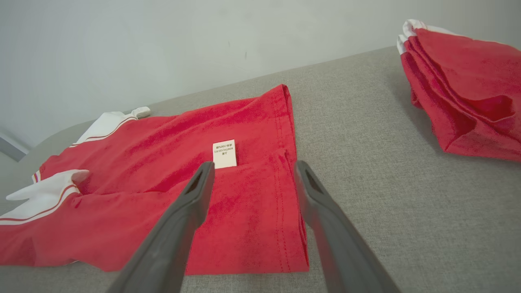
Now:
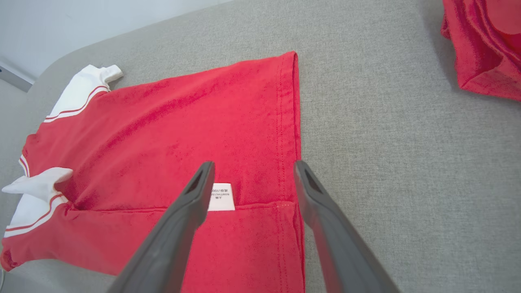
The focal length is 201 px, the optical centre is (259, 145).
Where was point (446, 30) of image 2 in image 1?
[416, 101]
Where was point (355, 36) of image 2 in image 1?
[334, 110]
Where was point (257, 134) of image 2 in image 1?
[245, 207]
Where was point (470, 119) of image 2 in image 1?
[463, 181]
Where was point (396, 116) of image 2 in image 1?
[387, 183]
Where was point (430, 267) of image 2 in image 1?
out of view
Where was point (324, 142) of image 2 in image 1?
hidden
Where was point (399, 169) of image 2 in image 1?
[404, 242]
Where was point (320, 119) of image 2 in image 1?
hidden
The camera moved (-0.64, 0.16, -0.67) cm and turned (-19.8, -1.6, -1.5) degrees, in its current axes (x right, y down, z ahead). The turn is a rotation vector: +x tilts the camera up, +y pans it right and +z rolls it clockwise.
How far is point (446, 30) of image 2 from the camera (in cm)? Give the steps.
Match in image 1: (416, 101)
Lens distortion: too large to triangulate
Depth by eye ≈ 17.1 cm
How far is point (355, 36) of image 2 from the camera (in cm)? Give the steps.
Match in image 1: (334, 110)
Lens distortion: small
Corrected for the turn = (334, 110) rotated by (19.8, 1.6, 1.5) degrees = (353, 32)
Shift in y = 32 − 36 = -4 px, too small to triangulate
Depth by eye ≈ 22.0 cm
